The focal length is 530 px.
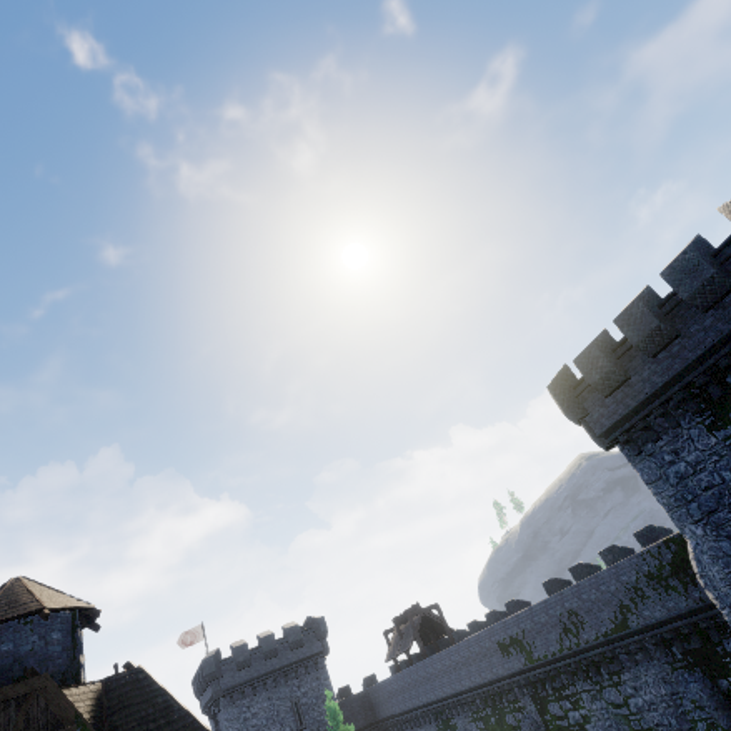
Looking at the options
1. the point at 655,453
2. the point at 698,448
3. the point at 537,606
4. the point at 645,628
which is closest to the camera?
the point at 698,448

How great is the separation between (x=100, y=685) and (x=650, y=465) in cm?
2266

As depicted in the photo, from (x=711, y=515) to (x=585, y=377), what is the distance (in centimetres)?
597

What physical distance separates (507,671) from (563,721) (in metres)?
3.75

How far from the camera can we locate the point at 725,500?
1987 cm

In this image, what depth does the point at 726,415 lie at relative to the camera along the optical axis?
756 inches

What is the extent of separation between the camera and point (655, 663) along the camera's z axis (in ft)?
89.8

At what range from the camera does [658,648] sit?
2689 cm

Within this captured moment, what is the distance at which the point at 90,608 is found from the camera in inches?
895

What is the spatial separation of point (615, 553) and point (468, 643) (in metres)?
12.4

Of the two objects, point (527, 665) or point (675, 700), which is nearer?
point (675, 700)

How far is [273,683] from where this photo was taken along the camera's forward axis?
167 feet

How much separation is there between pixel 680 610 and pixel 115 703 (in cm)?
2291

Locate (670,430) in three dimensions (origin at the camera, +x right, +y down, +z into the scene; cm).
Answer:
(1087, 210, 2100)

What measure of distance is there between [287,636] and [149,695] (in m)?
33.9

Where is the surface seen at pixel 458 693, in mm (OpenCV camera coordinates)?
(6086, 22350, 41187)

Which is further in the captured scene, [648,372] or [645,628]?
[645,628]

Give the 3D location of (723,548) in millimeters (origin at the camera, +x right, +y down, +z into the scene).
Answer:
(11793, 5865, 20072)

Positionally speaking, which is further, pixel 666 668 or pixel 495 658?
pixel 495 658

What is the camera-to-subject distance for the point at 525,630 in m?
33.9

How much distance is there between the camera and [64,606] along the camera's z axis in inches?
848

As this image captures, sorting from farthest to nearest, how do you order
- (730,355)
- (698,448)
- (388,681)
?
(388,681), (698,448), (730,355)

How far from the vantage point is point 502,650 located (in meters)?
36.1
